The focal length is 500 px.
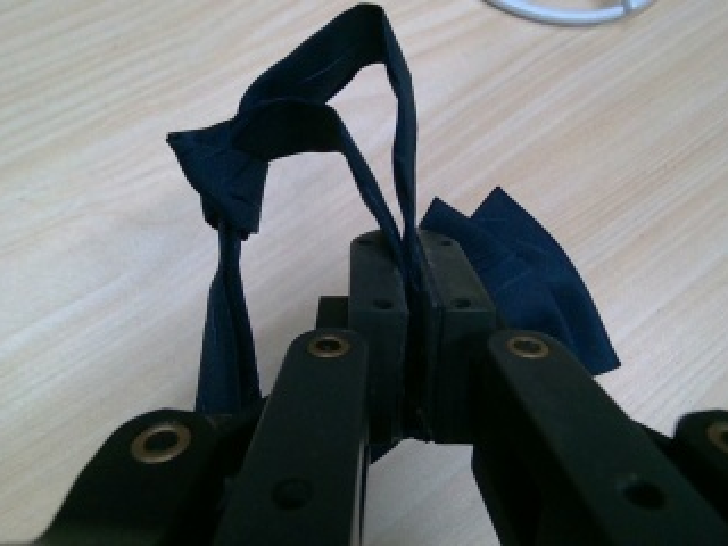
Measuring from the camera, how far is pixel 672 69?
0.744ft

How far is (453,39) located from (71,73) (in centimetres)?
15.9

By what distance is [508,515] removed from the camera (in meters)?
0.07

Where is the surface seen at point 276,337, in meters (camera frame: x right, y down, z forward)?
(-0.031, 0.023, 0.176)

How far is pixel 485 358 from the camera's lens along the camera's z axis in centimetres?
7.6

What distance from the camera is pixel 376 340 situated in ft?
0.28

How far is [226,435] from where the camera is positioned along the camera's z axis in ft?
0.22

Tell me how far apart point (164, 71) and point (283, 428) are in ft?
0.61

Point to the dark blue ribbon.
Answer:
(342,137)

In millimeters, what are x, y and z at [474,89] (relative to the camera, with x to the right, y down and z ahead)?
(48, -79, 212)

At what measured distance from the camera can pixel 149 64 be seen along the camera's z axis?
19.9 centimetres

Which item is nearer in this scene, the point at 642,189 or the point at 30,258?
the point at 30,258

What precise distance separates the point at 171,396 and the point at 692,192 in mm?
225

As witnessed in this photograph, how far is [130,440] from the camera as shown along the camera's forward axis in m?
0.06

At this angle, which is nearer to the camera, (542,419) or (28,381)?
(542,419)

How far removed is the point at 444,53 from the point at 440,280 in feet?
0.52

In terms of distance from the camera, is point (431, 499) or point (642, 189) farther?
point (642, 189)

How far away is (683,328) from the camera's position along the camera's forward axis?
0.634ft
